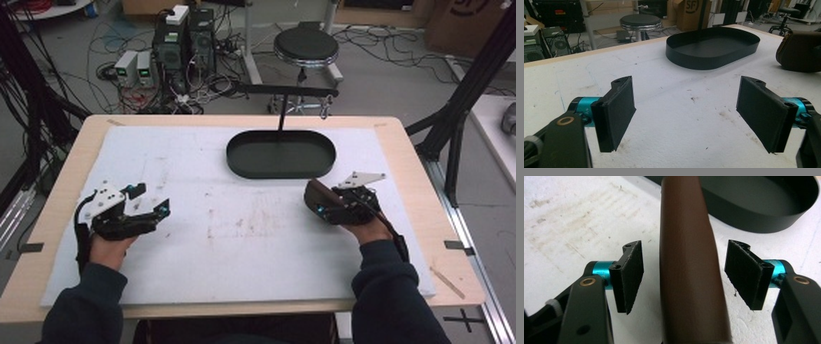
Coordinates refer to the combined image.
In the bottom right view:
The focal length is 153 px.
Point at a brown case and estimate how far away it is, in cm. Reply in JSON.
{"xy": [691, 270], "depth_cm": 7.1}
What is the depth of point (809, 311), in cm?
5.3
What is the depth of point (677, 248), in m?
0.08
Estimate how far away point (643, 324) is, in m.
0.13
